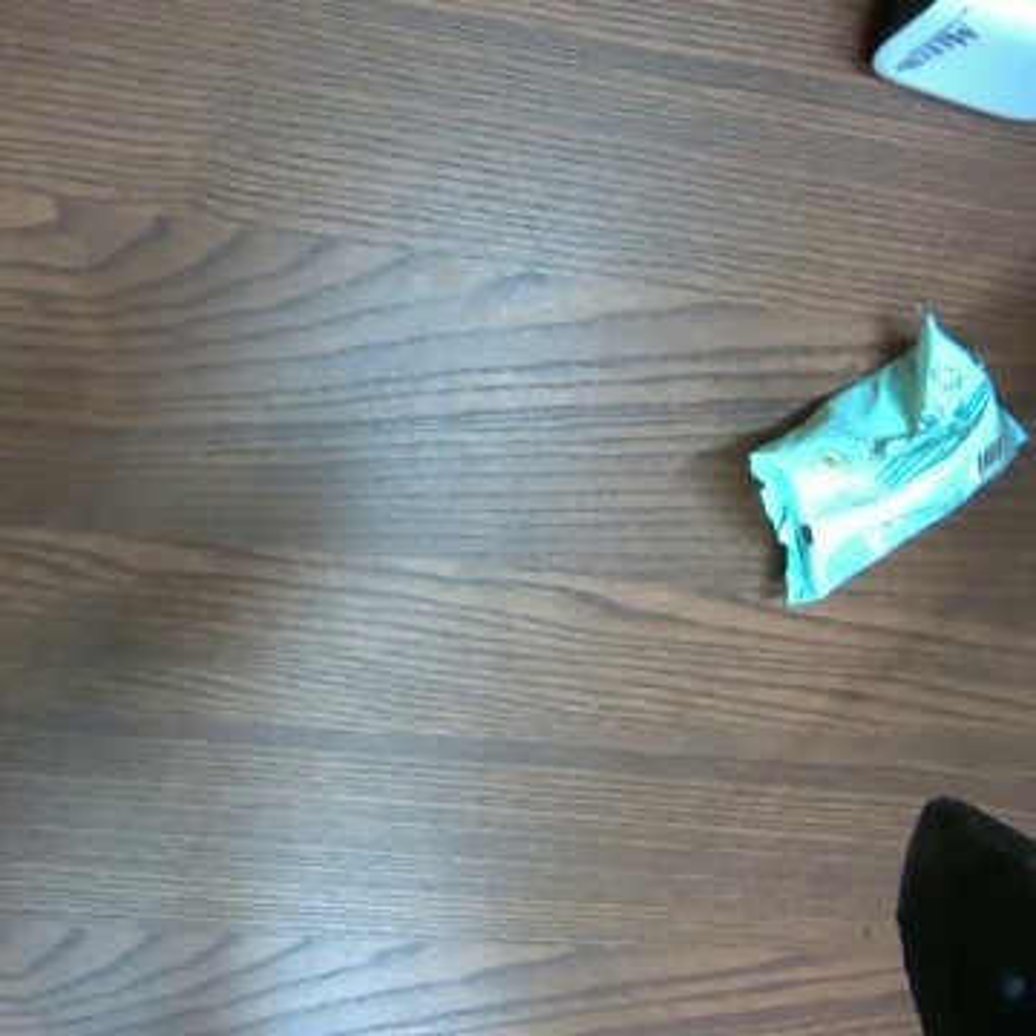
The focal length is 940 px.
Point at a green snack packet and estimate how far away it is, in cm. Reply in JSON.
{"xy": [913, 435], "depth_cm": 37.7}
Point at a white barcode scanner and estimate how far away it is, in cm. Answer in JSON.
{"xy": [1020, 58], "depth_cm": 34.1}
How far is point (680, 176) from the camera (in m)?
0.37
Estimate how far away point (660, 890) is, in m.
0.41
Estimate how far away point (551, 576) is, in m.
0.39
